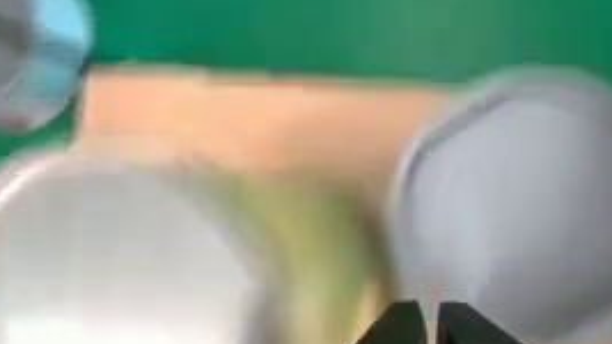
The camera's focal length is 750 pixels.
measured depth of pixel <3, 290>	12.7 cm
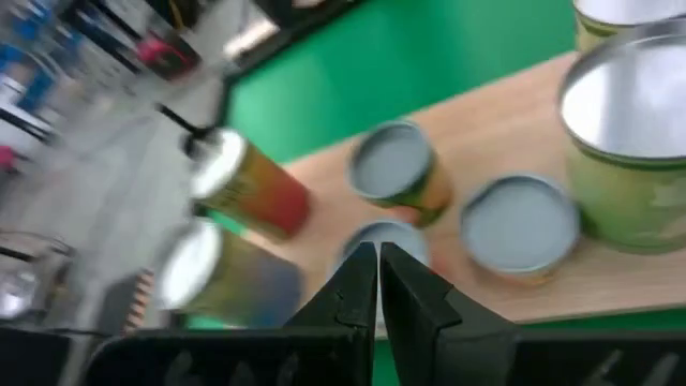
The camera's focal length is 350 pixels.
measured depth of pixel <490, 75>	36.0 cm
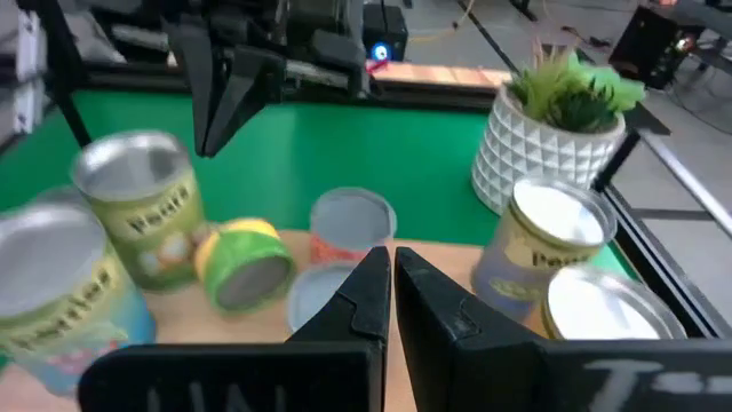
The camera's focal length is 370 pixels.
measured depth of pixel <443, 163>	50.7 cm
